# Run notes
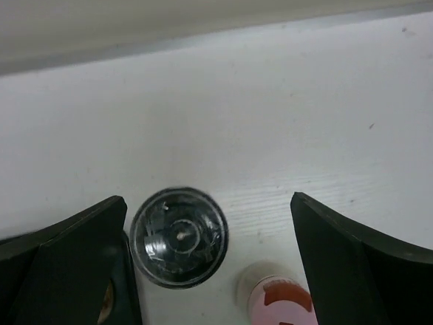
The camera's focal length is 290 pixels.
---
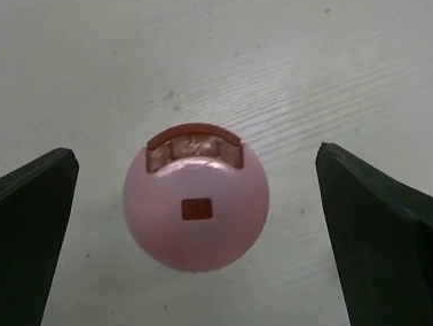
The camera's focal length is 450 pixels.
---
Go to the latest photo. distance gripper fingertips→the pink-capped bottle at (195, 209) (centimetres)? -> From the end effector fingertips to the pink-capped bottle at (195, 209) it is 1.8 centimetres.
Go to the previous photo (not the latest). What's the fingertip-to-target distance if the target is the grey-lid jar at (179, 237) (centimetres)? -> The grey-lid jar at (179, 237) lies roughly 4.7 centimetres from the fingertips.
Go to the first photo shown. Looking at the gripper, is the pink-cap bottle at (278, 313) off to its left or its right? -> Horizontally, the pink-cap bottle at (278, 313) is offset from the gripper to the right.
